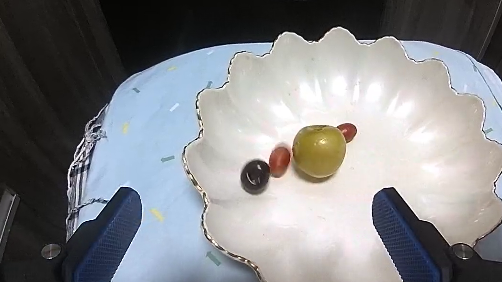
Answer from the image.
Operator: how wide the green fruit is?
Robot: roughly 46 millimeters
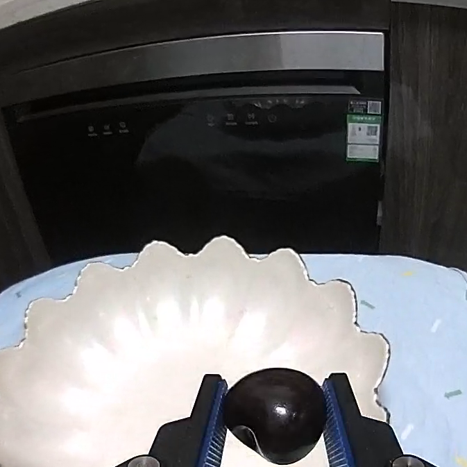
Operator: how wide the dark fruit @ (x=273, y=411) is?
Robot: roughly 27 millimeters
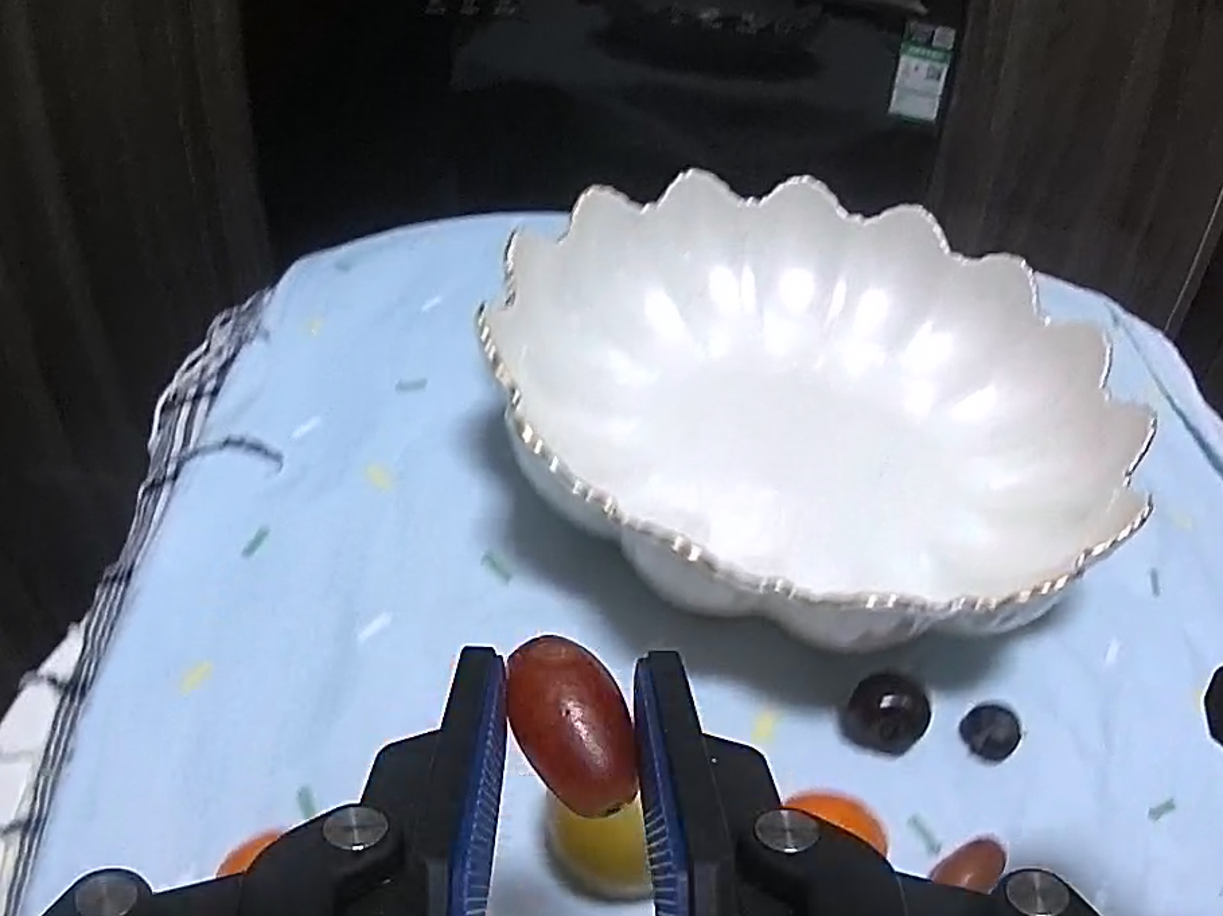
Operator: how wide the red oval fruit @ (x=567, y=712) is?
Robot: roughly 16 millimeters
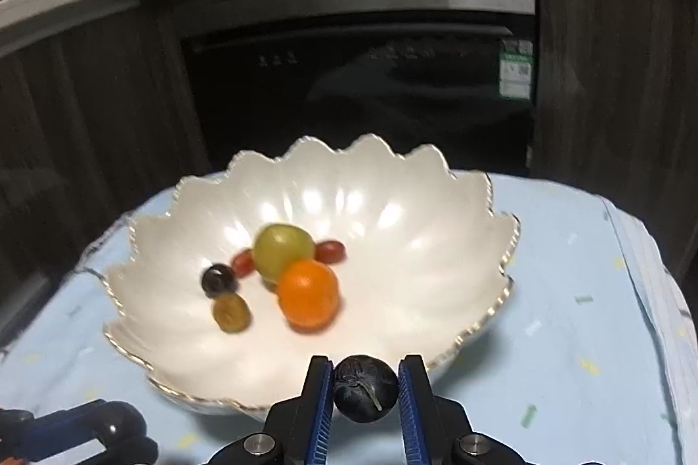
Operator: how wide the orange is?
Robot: roughly 39 millimeters
